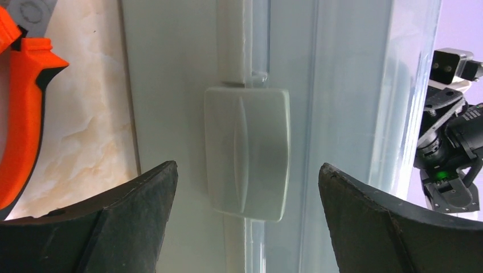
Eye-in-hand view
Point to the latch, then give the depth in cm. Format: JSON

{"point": [246, 152], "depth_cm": 16.1}

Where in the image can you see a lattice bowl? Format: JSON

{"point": null}

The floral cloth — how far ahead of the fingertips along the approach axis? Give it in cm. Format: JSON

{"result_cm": null}

